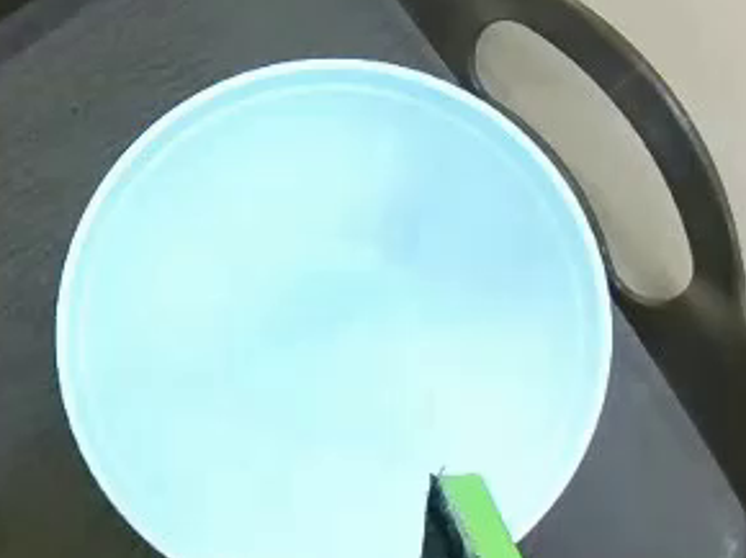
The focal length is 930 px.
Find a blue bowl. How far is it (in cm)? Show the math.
Position in the image: (281, 371)
Edges: (90, 470), (571, 193)
Size in the image = √((571 - 90)² + (470 - 193)²) = 555 px
Physical size ≈ 11.3 cm
Depth = focal length × physical size / size in the image = 930 × 11.3 / 555 = 18.9 cm
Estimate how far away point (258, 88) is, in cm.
19.1
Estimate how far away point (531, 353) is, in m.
0.184
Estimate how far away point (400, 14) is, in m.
0.247
